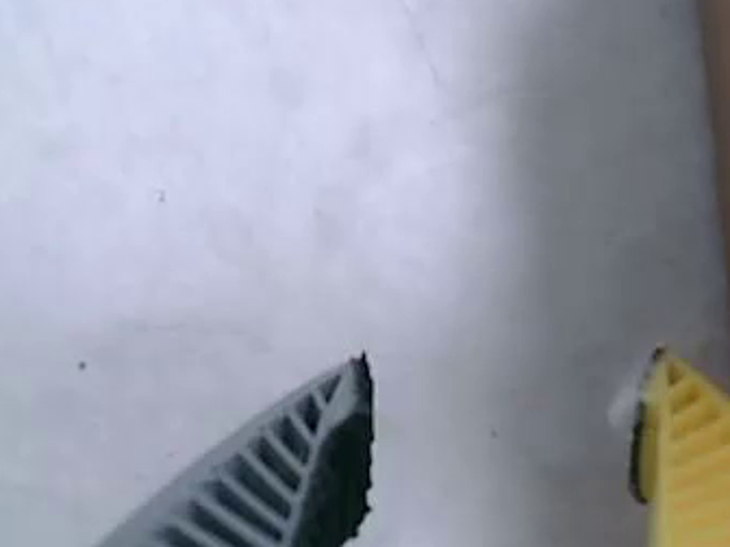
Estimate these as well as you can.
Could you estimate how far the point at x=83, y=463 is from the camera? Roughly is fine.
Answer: Roughly 16 centimeters from the viewpoint.
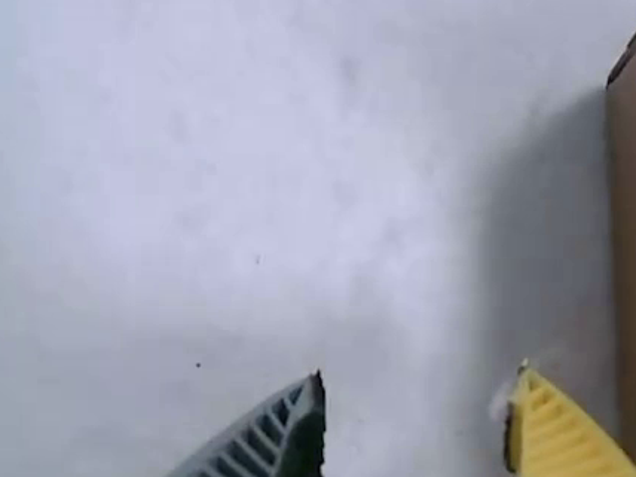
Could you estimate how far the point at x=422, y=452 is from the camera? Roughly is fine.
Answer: Roughly 16 centimeters from the viewpoint.
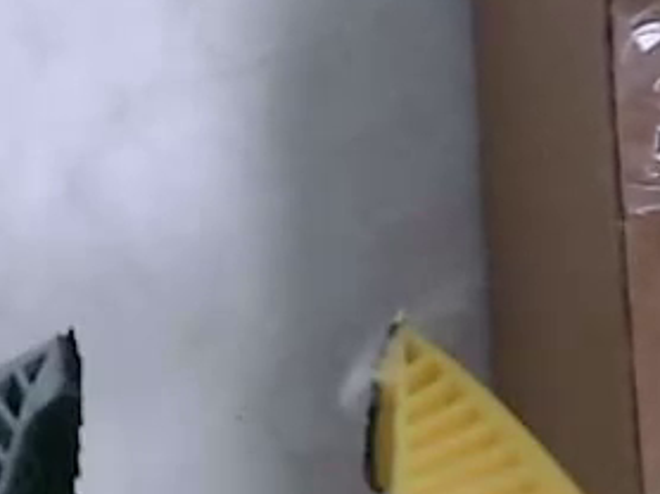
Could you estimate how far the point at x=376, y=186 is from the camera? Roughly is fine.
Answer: Roughly 17 centimeters from the viewpoint.
